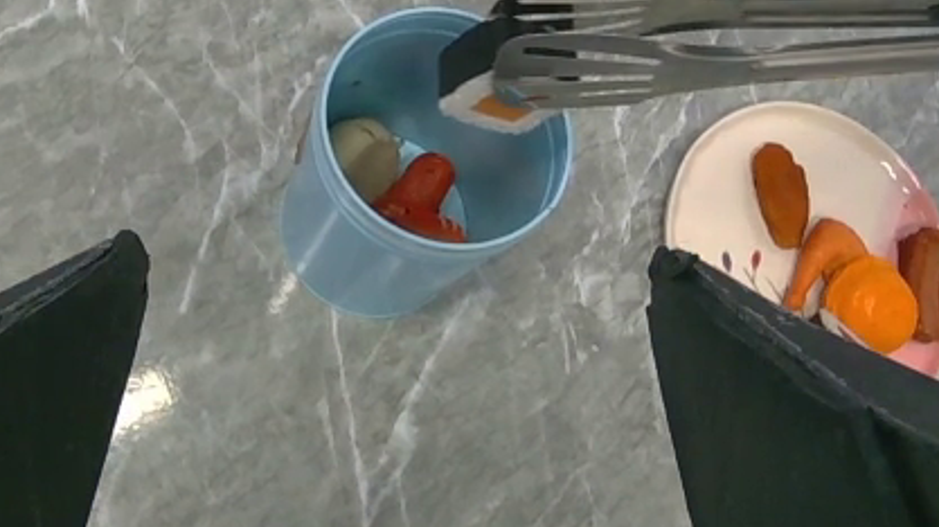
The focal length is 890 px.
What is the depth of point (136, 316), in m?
0.148
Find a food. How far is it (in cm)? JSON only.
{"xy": [780, 181], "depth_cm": 55.0}
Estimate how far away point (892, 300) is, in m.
0.517
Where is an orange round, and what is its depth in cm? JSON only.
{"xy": [870, 298], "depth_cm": 51.7}
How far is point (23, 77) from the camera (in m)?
0.472
